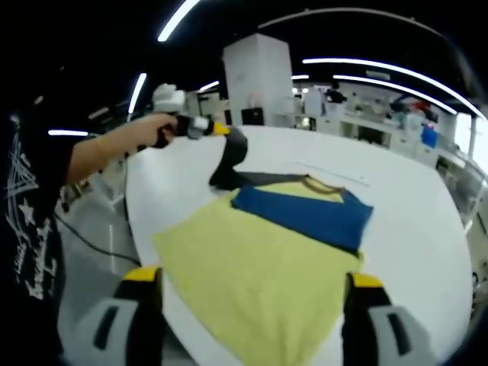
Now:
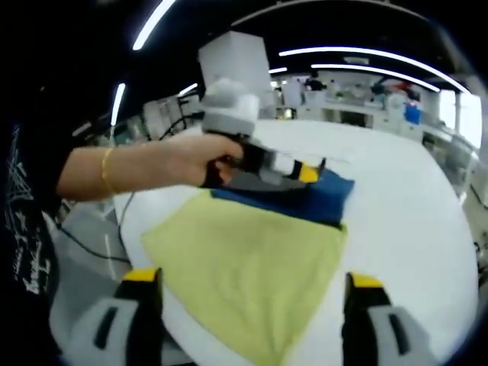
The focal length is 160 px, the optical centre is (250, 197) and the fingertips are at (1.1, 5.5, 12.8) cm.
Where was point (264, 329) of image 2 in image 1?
[277, 346]
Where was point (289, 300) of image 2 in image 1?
[304, 322]
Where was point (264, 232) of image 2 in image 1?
[283, 250]
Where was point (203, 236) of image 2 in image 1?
[220, 247]
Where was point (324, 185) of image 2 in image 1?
[344, 208]
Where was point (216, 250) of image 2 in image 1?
[232, 263]
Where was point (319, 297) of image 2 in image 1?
[331, 321]
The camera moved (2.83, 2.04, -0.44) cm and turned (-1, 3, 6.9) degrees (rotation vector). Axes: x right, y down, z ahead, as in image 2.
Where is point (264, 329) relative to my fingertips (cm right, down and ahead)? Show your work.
Same point in image 1: (277, 346)
Lens distortion: too large to triangulate
Estimated depth: about 13.7 cm
Right of the camera: about 1.6 cm
Down from the camera: about 15.2 cm
Offset = (right, down, depth) - fingertips = (1.6, 15.2, 13.7) - (1.1, 5.5, 12.8) = (0.5, 9.7, 0.9) cm
Would closing now pinch that exact spot? no
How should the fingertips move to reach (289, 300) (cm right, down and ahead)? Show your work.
Same point in image 1: (304, 322)
Lens distortion: too large to triangulate
Estimated depth: about 16.4 cm
Right of the camera: about 4.8 cm
Down from the camera: about 12.7 cm
Offset = (right, down, depth) - fingertips = (4.8, 12.7, 16.4) - (1.1, 5.5, 12.8) = (3.7, 7.2, 3.6) cm
Would closing now pinch that exact spot? no
